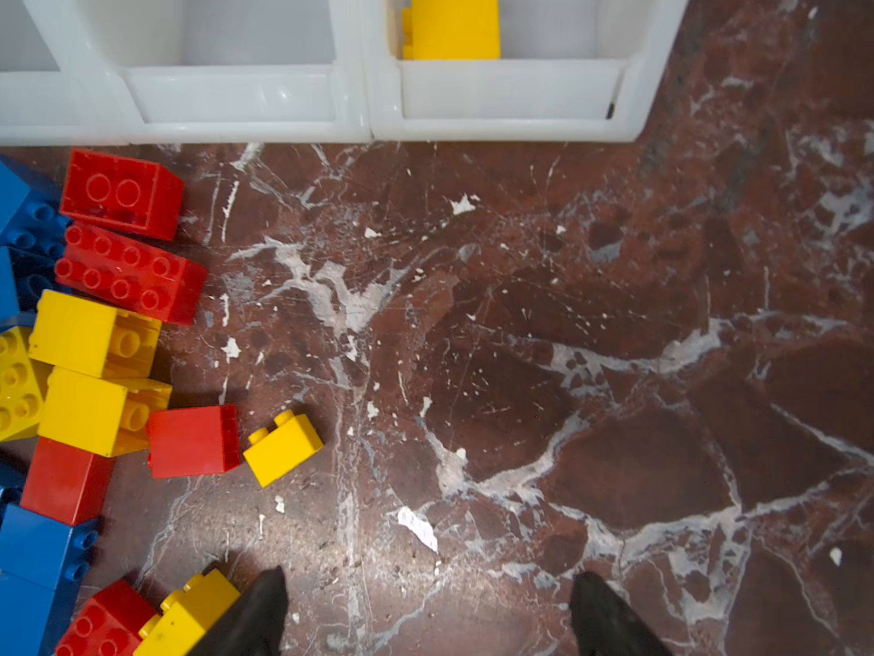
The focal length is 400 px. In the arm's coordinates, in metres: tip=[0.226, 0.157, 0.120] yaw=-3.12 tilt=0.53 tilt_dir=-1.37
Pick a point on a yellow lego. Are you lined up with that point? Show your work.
Yellow lego: pixel (450, 30)
Spot straight below the gripper: (442, 475)
Gap right in the picture ≈ 0.006 m
Gap up in the picture ≈ 0.189 m
Picture right, in the arm's axes = (cos(yaw), sin(yaw)) = (cos(-3.12), sin(-3.12)) = (-1.000, -0.022)
Picture up, in the arm's axes = (-sin(yaw), cos(yaw)) = (0.022, -1.000)
Move = gap right · picture right + gap up · picture up = 0.006 · (-1.000, -0.022) + 0.189 · (0.022, -1.000) = (-0.002, -0.189) m
Goal = tip + move = (0.226, 0.157) + (-0.002, -0.189) = (0.224, -0.032) m
Length of the move = √((-0.002)² + (-0.189)²) = 0.189 m
Lined up (within 0.02 m)? 0.189 ≥ 0.02, so no
